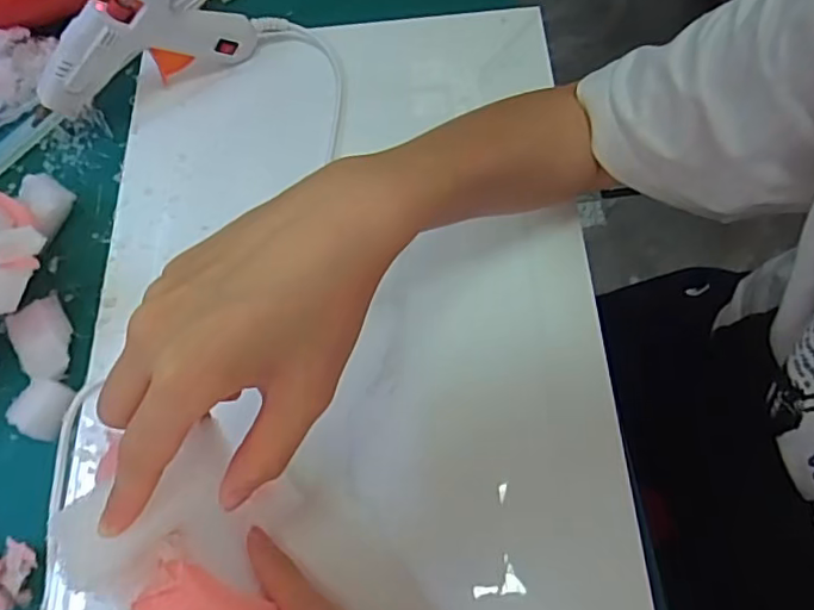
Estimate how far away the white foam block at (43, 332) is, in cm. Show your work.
Opposite edges: (28, 304), (60, 379)
True size ≈ 4.9 cm
Size in pixels = √((60 - 28)² + (379 - 304)²) = 82 px
Focal length ≈ 670 px
Depth = focal length · true size / size in pixels = 670 · 4.9 / 82 = 40.0 cm
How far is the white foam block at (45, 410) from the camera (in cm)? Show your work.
Opposite edges: (51, 380), (28, 437)
True size ≈ 3.5 cm
Size in pixels = √((51 - 28)² + (437 - 380)²) = 61 px
Depth = focal length · true size / size in pixels = 670 · 3.5 / 61 = 38.4 cm
